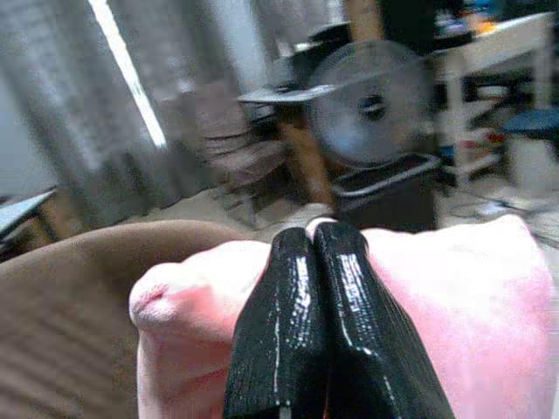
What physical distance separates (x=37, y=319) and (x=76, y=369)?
0.107 meters

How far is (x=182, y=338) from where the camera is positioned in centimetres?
9.6

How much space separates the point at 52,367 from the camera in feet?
1.913

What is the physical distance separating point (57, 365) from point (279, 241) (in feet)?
2.189

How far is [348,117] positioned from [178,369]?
4.150 ft

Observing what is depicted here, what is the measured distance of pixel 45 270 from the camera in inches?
26.33

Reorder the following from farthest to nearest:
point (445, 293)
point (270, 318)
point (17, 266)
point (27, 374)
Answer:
point (17, 266) > point (27, 374) > point (445, 293) > point (270, 318)

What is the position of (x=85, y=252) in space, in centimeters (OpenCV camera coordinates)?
(-38.8, 8.7, 72.0)

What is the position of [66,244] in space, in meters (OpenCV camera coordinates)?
(-0.429, 0.072, 0.727)

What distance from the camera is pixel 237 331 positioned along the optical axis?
0.067 meters

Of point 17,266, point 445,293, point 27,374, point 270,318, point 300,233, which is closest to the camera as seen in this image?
point 270,318

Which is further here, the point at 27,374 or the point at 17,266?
the point at 17,266

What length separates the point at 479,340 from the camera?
0.363 ft

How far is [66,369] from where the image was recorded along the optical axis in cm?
59.5

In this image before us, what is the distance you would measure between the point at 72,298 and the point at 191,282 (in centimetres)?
68.0

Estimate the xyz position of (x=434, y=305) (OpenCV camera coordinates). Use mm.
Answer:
(48, 30, 109)

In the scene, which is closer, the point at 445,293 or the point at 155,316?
the point at 155,316

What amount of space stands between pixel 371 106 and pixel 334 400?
1.312 m

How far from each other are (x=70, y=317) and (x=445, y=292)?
696 mm

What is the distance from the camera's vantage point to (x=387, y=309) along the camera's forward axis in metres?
0.064

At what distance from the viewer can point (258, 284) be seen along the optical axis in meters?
0.074

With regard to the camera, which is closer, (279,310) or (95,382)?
(279,310)

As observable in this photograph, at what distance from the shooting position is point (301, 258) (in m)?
0.077
